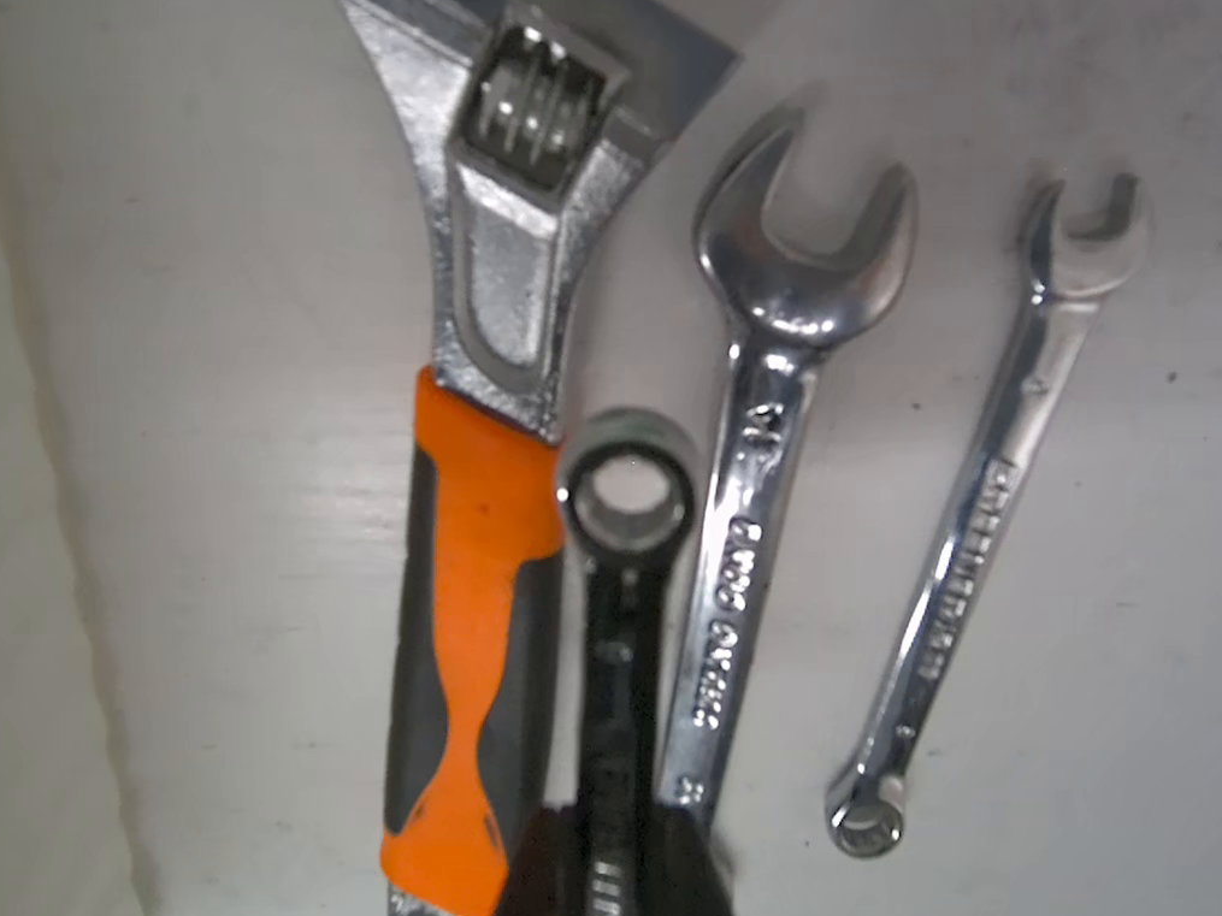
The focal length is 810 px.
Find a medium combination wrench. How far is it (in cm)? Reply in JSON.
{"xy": [1080, 265], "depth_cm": 11.7}
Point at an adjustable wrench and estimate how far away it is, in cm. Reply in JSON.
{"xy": [542, 75], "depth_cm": 9.6}
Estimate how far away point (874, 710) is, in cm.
14.8
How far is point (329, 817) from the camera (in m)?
0.159
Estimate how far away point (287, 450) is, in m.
0.129
